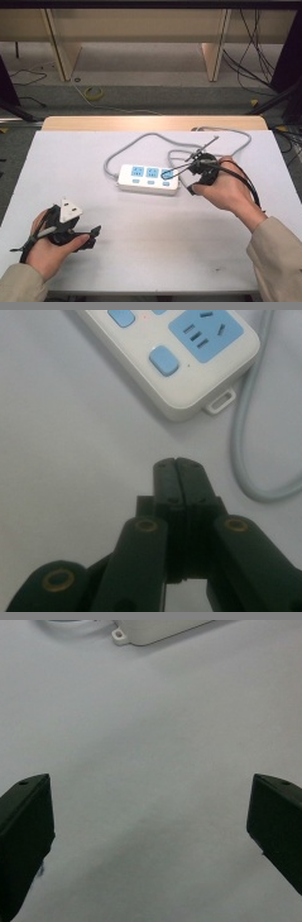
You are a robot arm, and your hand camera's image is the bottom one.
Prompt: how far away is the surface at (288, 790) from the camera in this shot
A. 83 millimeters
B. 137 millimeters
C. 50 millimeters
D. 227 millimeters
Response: A. 83 millimeters

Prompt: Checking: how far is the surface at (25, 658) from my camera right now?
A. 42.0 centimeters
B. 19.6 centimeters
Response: B. 19.6 centimeters

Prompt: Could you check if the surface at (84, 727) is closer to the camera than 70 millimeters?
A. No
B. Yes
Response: A. No

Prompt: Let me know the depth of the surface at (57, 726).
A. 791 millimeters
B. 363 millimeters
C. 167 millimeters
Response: C. 167 millimeters

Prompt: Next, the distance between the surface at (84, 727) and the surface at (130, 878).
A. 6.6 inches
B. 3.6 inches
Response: B. 3.6 inches

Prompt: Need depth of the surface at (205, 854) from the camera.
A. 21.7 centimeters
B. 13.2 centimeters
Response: B. 13.2 centimeters

